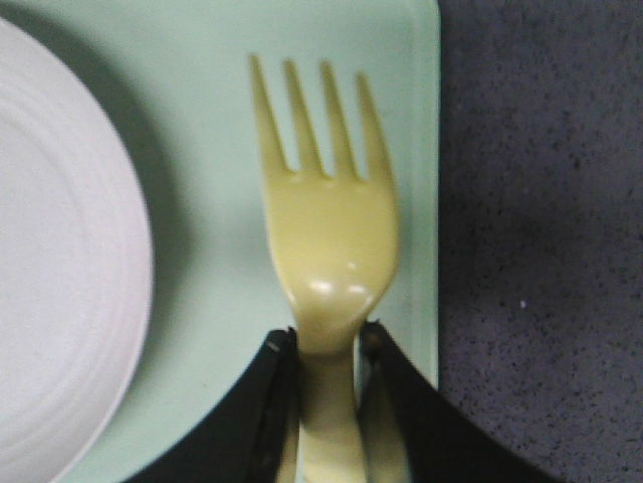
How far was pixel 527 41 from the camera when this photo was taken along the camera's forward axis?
8.53 inches

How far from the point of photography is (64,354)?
0.221 meters

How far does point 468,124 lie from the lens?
0.715 ft

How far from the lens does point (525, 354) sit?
8.73 inches

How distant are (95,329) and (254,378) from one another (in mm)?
157

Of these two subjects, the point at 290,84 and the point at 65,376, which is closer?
the point at 290,84

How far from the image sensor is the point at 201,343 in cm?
22.3

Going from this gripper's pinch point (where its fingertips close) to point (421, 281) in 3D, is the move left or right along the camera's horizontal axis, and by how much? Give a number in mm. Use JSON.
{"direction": "right", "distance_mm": 42}

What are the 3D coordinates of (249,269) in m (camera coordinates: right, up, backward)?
(-0.031, -0.018, -0.221)

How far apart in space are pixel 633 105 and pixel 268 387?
0.695ft

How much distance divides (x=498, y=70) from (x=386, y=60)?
49mm

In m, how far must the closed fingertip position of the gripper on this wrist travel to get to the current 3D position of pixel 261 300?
0.108

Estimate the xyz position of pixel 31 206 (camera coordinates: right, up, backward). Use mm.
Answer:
(-125, 10, -218)

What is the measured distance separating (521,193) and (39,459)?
0.236 m

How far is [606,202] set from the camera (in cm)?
21.8

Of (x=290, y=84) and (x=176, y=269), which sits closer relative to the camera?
(x=290, y=84)

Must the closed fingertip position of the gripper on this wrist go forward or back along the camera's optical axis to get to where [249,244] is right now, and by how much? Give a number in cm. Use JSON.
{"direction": "forward", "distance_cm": 10.4}

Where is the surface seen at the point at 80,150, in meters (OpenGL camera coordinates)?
(-0.100, 0.033, -0.210)

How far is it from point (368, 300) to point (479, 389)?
0.470ft

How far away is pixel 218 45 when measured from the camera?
0.709ft

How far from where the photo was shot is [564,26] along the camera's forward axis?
216 mm

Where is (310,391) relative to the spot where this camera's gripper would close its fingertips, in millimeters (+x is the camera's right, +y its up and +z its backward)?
(-5, -4, 7)

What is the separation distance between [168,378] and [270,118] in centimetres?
14.6

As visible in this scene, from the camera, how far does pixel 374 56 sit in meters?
0.216
